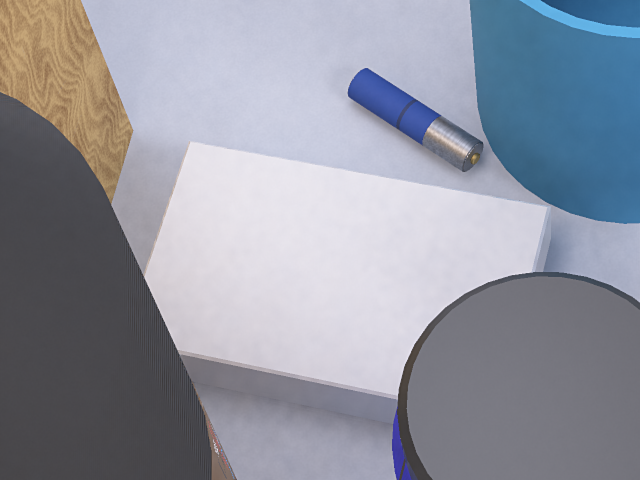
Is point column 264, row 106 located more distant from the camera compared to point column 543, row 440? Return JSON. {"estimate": true}
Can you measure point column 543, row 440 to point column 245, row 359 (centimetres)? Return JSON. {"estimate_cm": 16.9}
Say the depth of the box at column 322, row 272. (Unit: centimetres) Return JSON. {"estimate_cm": 51.3}
